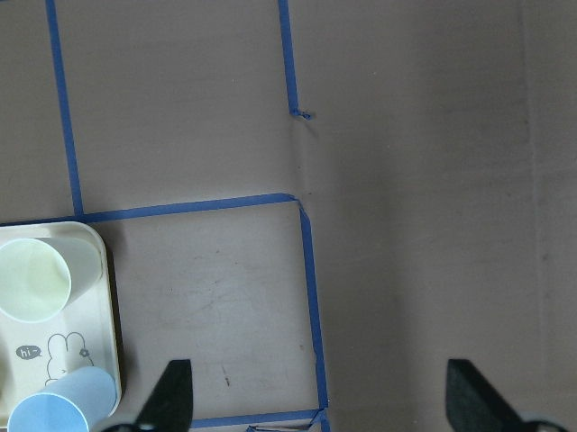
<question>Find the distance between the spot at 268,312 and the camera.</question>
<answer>45.1 centimetres.</answer>
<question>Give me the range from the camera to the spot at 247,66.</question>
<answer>43.1 centimetres.</answer>
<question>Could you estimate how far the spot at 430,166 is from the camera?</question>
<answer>43.3 centimetres.</answer>
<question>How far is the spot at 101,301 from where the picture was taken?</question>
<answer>45.6 centimetres.</answer>
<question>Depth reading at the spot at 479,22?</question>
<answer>42.1 centimetres.</answer>
